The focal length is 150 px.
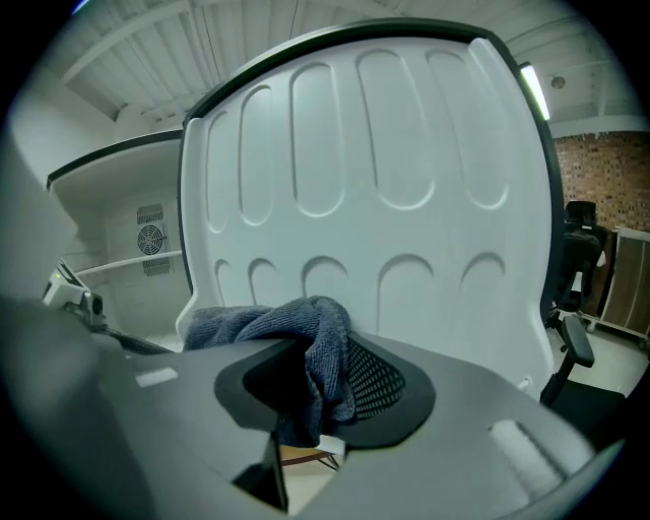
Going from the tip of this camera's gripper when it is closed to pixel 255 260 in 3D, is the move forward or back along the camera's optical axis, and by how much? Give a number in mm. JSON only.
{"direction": "forward", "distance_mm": 30}

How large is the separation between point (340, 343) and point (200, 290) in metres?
0.175

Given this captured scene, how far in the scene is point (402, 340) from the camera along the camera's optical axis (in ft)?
0.358

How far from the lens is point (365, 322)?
116mm

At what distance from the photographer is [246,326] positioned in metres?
0.086

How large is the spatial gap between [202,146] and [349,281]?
0.766 feet

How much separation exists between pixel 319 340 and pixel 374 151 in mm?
128

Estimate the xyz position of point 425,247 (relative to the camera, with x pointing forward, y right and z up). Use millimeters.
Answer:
(92, 64, 6)

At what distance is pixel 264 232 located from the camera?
12.7 centimetres

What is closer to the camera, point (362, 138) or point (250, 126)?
point (362, 138)

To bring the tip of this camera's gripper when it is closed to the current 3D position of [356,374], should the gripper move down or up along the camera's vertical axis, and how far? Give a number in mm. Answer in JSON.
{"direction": "down", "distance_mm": 19}

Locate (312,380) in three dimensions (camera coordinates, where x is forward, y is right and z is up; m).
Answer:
(0.085, -0.011, -0.082)

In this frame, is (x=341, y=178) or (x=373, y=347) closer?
(x=373, y=347)

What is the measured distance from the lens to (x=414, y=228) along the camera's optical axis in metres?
0.092

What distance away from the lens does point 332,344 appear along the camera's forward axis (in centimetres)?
8.6

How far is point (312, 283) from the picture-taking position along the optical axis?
0.122 meters

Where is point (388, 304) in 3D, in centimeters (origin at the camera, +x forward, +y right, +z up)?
(10.7, 4.4, -3.5)

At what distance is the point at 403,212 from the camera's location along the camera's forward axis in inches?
3.65

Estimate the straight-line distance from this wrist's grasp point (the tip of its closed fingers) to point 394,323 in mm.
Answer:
58

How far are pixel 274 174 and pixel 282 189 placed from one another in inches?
0.65

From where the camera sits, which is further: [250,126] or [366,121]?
[250,126]

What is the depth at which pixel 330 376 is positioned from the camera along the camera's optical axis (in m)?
0.081

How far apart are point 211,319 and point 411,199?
0.155 meters

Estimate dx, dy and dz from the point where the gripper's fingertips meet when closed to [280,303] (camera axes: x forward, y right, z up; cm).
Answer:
(3.0, -3.8, 0.9)

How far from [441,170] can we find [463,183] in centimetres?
1.8
